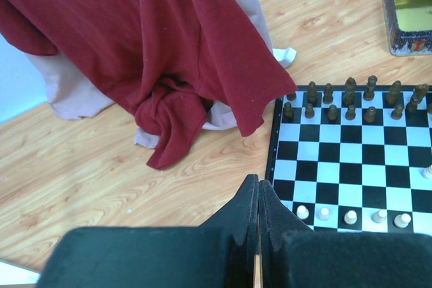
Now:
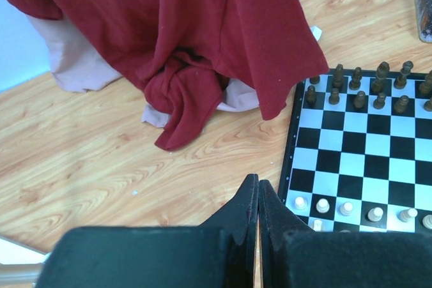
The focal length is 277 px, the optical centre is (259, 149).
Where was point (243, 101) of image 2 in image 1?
[225, 120]
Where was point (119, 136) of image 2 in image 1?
[113, 159]
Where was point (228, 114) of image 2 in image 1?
[213, 133]
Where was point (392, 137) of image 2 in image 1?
[364, 145]
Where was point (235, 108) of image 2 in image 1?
[219, 126]
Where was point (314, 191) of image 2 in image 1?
[294, 199]
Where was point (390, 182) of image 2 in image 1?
[364, 187]
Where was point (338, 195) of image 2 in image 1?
[316, 202]
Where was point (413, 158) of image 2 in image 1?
[383, 163]
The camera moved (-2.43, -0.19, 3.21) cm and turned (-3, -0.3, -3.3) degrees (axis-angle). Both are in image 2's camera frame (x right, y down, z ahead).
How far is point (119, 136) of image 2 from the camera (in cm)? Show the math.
Match in image 1: (113, 159)
Lens distortion: small
Corrected for the turn = (113, 159) rotated by (3, 0.3, 3.3) degrees = (115, 136)
Shift in x = 115 − 119 = -4 px, too small to triangulate
Depth ≈ 47.9 cm
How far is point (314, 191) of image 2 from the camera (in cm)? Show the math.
Match in image 1: (294, 199)
Lens distortion: small
Corrected for the turn = (294, 199) rotated by (3, 0.3, 3.3) degrees = (293, 186)
Shift in x = 293 − 314 = -21 px
Pixels from centre = 293 − 259 = 34 px
Depth = (focal length × move right − pixels from centre × move ahead) ÷ shift = (277 × (-2.43) − 34 × 3.21) ÷ (-21) = (-673.11 − 109.14) ÷ (-21) = -782.25 ÷ (-21) = 37.2 cm
